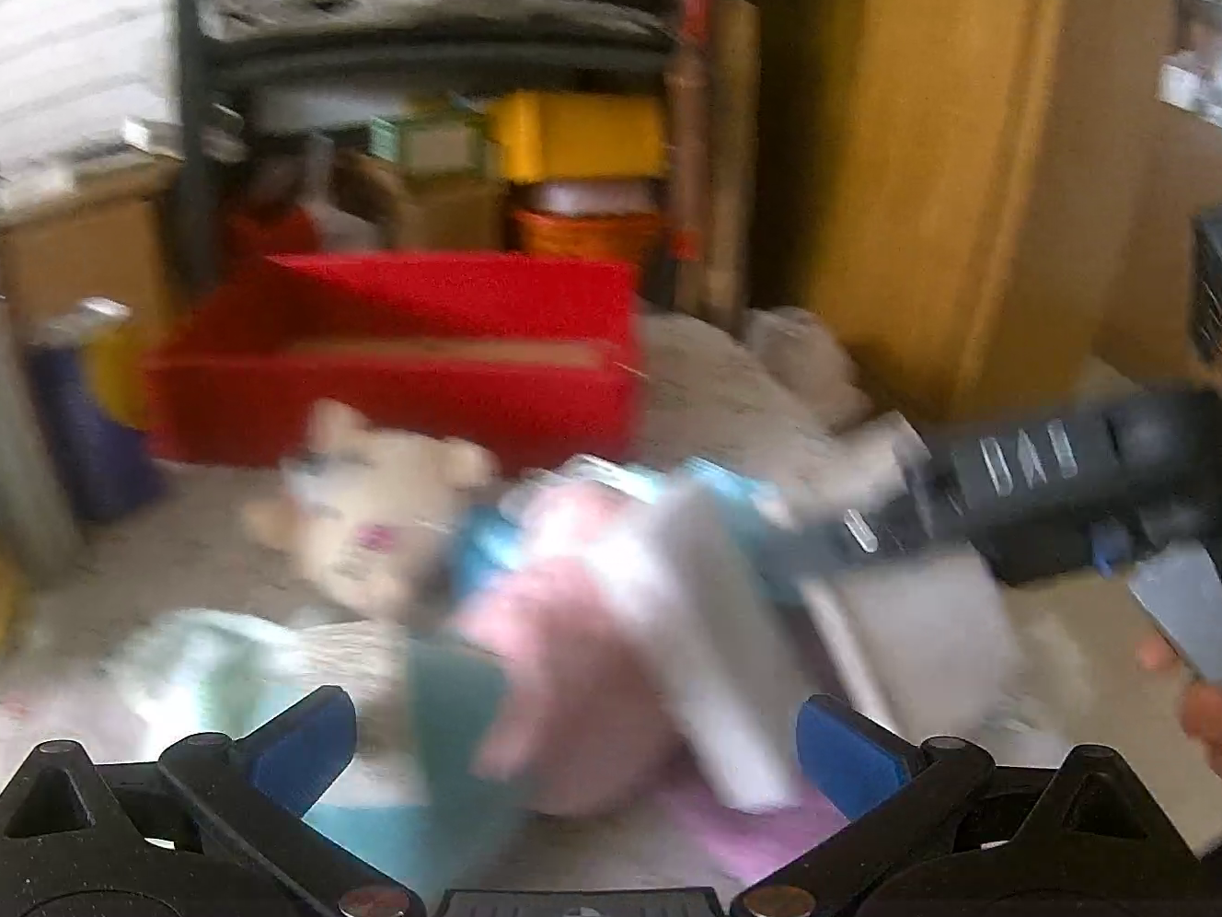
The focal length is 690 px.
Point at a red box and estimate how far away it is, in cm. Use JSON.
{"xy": [232, 391], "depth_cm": 33.4}
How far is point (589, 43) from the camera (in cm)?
60.1
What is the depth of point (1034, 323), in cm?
63.7
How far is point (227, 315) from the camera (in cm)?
41.0
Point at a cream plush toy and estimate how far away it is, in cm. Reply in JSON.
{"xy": [364, 520], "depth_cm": 26.3}
